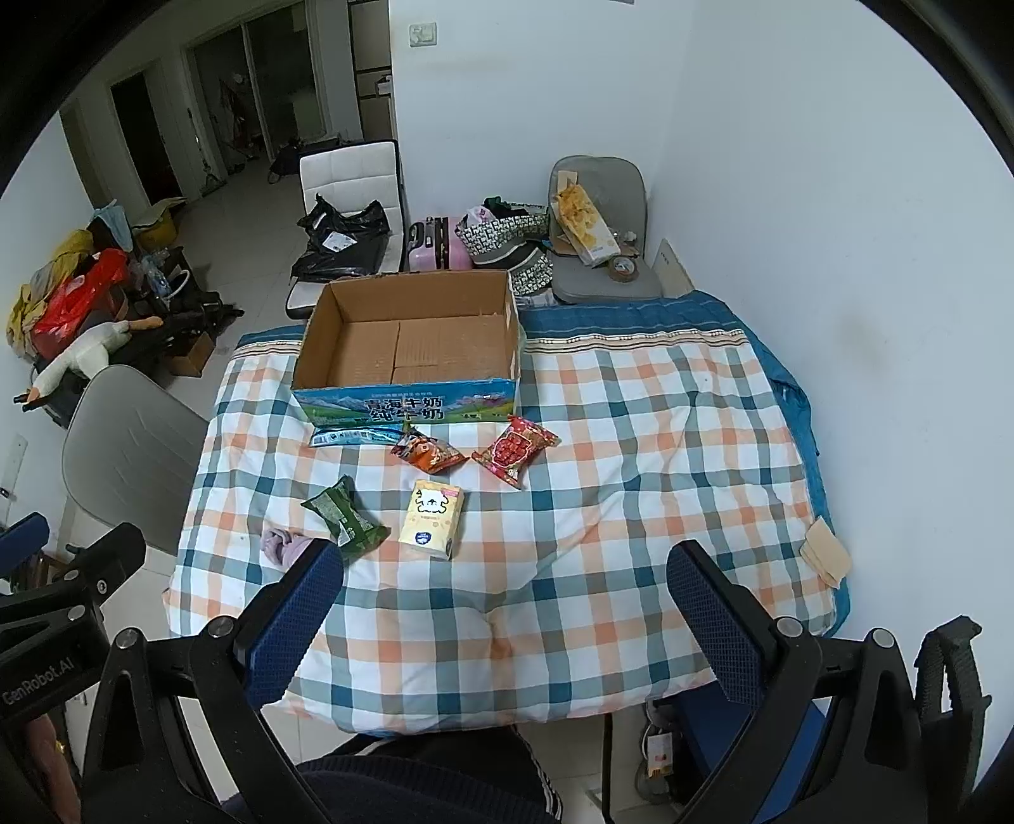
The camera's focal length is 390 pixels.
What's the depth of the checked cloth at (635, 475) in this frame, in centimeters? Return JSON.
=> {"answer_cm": 56.4}
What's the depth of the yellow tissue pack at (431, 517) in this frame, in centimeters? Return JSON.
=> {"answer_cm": 48.4}
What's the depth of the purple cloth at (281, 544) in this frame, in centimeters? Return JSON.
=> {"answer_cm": 44.4}
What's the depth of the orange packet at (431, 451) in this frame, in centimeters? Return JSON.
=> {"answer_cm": 54.3}
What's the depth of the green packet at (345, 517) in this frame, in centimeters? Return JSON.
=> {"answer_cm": 46.5}
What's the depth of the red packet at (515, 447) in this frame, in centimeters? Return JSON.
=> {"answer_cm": 56.4}
